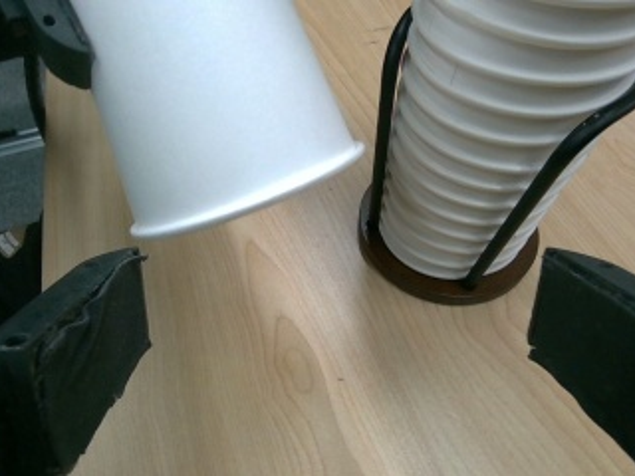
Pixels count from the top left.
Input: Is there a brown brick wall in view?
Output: no
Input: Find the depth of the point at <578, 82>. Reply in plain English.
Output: About 137 mm.
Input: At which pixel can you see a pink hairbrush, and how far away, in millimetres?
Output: I can't tell, because I don't see any pink hairbrush.
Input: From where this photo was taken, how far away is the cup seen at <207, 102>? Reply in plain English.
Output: It's 109 mm away.
